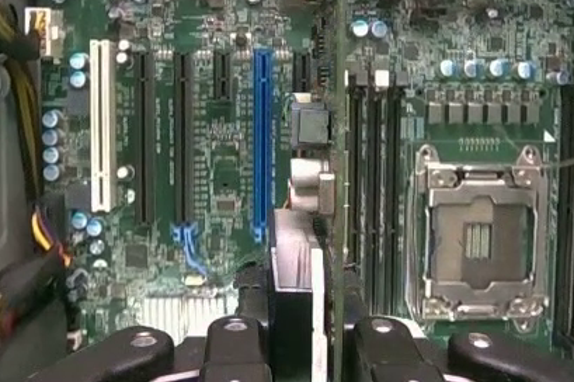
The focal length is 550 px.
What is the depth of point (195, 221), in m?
0.293
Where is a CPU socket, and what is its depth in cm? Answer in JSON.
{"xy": [480, 221], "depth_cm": 29.5}
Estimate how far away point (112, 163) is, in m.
0.283
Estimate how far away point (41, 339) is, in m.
0.249
